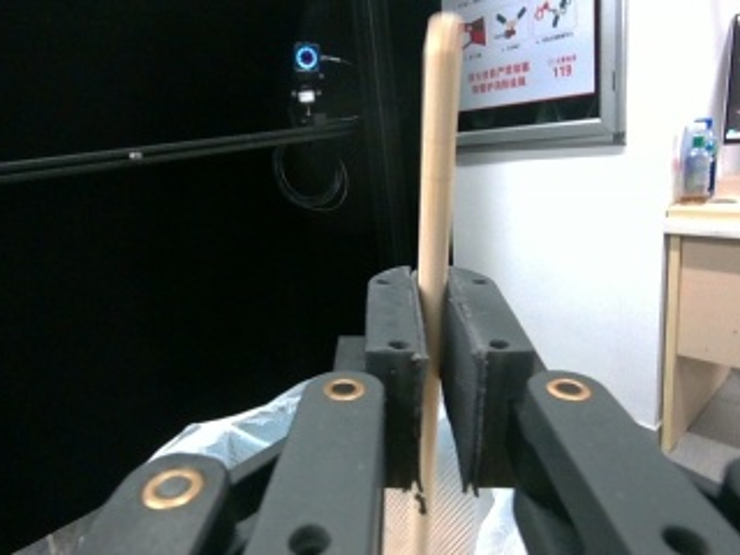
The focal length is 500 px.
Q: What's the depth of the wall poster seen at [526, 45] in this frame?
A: Depth: 1390 millimetres.
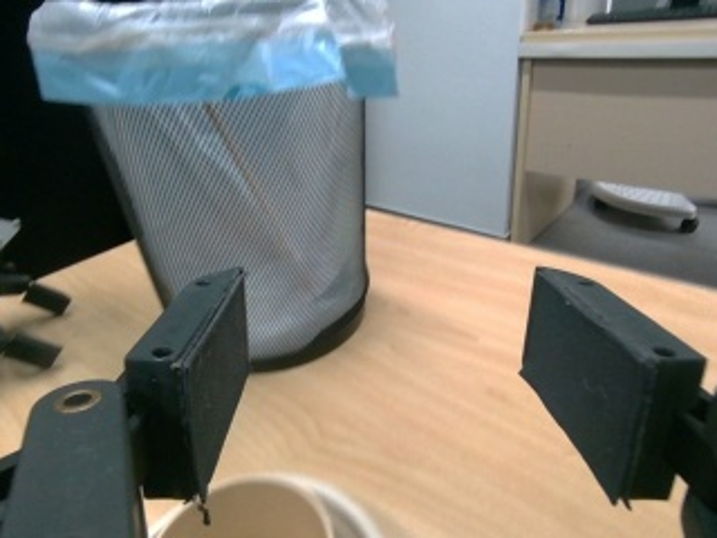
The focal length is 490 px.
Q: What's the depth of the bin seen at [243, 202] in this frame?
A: Depth: 340 millimetres.
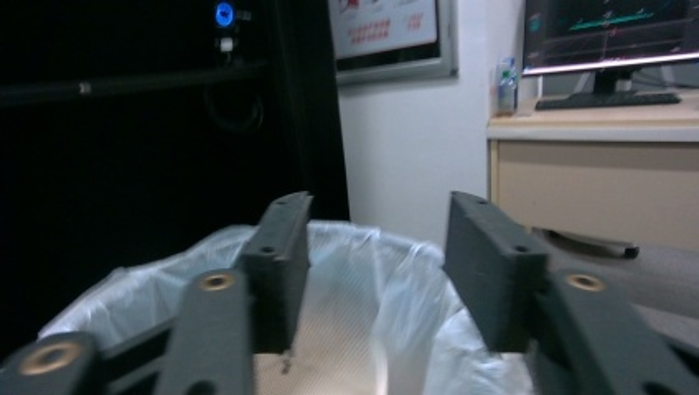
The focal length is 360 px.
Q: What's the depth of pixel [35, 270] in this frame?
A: Depth: 1002 millimetres.
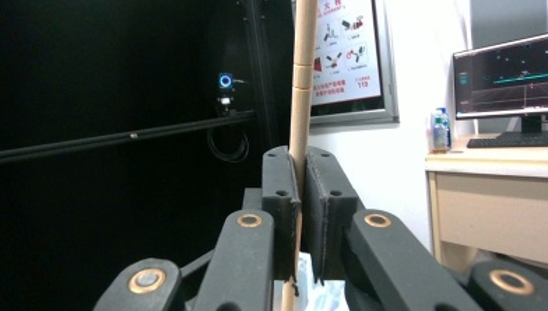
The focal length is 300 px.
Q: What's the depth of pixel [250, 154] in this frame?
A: Depth: 1714 millimetres.
